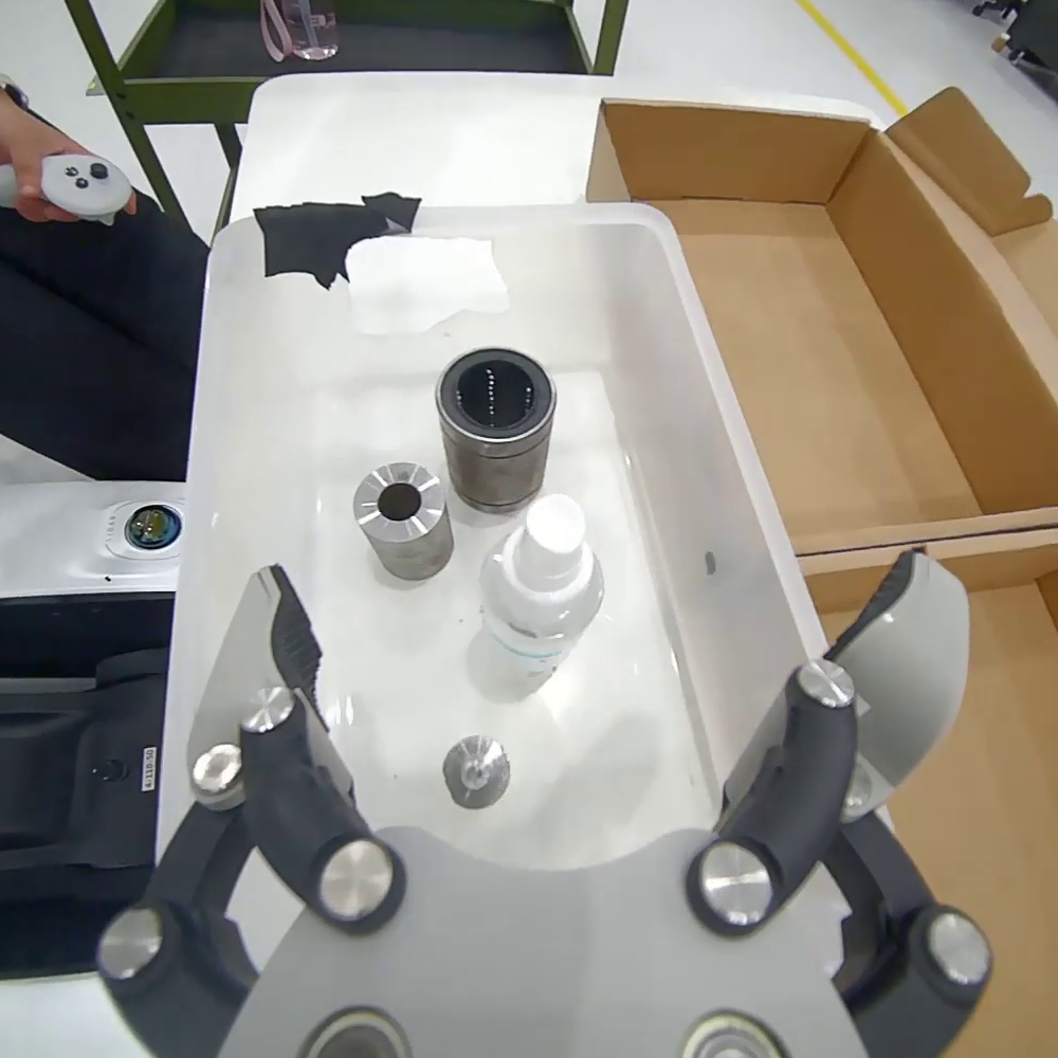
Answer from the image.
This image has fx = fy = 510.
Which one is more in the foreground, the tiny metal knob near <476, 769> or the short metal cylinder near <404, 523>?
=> tiny metal knob
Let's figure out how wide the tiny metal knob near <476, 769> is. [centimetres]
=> 2.3
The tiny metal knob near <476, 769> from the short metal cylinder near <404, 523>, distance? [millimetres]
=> 100
